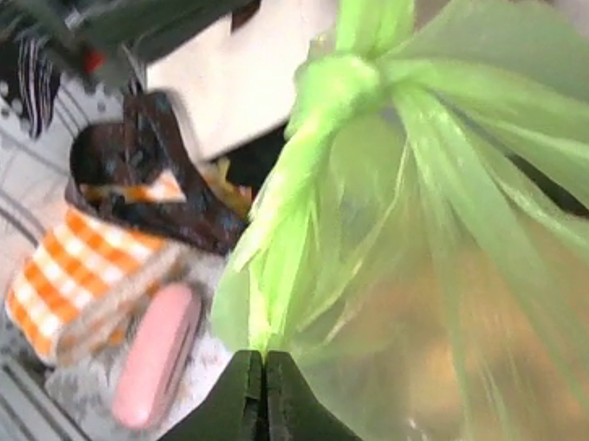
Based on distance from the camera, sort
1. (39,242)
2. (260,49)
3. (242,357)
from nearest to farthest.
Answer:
(242,357), (260,49), (39,242)

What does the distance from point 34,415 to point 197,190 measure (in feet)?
1.083

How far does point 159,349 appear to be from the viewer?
63.8cm

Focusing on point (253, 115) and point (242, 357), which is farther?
point (253, 115)

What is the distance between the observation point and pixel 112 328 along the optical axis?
68.1cm

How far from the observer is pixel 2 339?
2.516 ft

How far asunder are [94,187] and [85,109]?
0.098 meters

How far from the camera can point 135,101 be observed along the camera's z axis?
2.272 feet

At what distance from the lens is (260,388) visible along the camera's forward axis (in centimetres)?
11.5

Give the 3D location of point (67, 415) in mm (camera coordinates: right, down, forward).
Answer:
(-258, 222, 686)

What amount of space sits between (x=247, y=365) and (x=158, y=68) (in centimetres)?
63.6

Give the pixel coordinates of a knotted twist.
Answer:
[338,83]

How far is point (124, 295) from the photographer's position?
668mm

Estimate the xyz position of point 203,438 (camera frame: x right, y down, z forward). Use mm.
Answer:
(-13, 31, 88)

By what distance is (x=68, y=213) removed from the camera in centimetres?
73.7

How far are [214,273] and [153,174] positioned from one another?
13.0 cm

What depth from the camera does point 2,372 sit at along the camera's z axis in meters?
0.770
